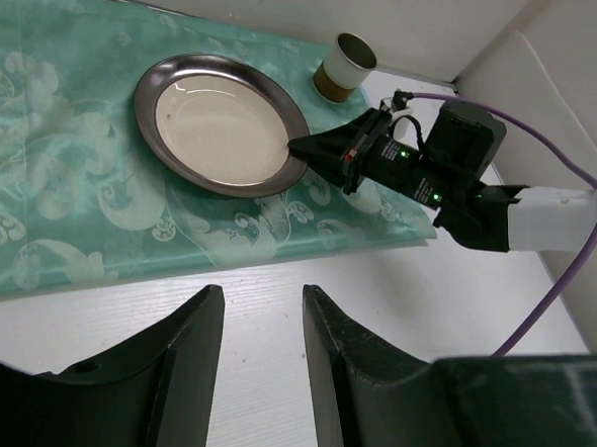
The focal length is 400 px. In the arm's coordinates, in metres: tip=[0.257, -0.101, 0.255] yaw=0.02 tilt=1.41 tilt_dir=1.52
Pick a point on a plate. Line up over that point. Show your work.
Plate: pixel (216, 118)
Spot straight below the gripper: (147, 391)
Error right in the image ≈ 0.033 m
Error up in the image ≈ 0.332 m
Image right, in the arm's axes = (cos(yaw), sin(yaw)) = (cos(0.02), sin(0.02)) = (1.000, 0.020)
Image up, in the arm's axes = (-sin(yaw), cos(yaw)) = (-0.020, 1.000)
Move = error right · image right + error up · image up = 0.033 · (1.000, 0.020) + 0.332 · (-0.020, 1.000) = (0.026, 0.333) m
Goal = tip + move = (0.257, -0.101) + (0.026, 0.333) = (0.283, 0.232) m
Length of the move = √(0.026² + 0.333²) = 0.334 m
Lined up before the move (within 0.02 m)? 0.334 ≥ 0.02, so no
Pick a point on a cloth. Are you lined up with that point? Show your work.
Cloth: pixel (89, 209)
Spot straight below the gripper: (147, 391)
Error right in the image ≈ -0.083 m
Error up in the image ≈ 0.165 m
Image right, in the arm's axes = (cos(yaw), sin(yaw)) = (cos(0.02), sin(0.02)) = (1.000, 0.020)
Image up, in the arm's axes = (-sin(yaw), cos(yaw)) = (-0.020, 1.000)
Move = error right · image right + error up · image up = -0.083 · (1.000, 0.020) + 0.165 · (-0.020, 1.000) = (-0.086, 0.163) m
Goal = tip + move = (0.257, -0.101) + (-0.086, 0.163) = (0.171, 0.062) m
Length of the move = √((-0.086)² + 0.163²) = 0.184 m
Lined up (within 0.02 m)? 0.184 ≥ 0.02, so no
